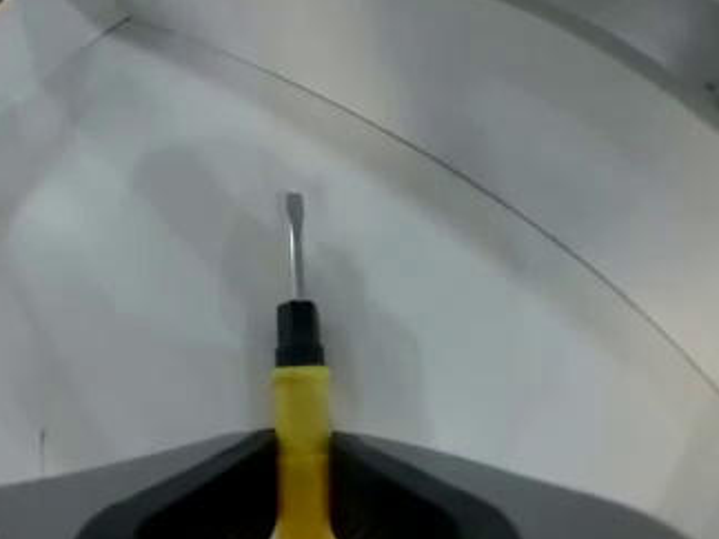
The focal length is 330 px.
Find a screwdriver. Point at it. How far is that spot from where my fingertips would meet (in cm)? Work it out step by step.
Where the fingertips would meet: at (295, 433), depth: about 10.7 cm
Screwdriver: at (300, 373), depth: about 10.6 cm
Ahead = object depth - fingertip depth = 10.6 - 10.7 = -0.1 cm
Right of the fingertips: about 0.2 cm
Down from the fingertips: about -2.2 cm
Total distance = sqrt(ahead^2 + right^2 + down^2) = sqrt((-0.1)^2 + 0.2^2 + (-2.2)^2) = 2.2 cm
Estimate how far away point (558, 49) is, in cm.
6.7
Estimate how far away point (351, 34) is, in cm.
11.5
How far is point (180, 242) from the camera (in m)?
0.143
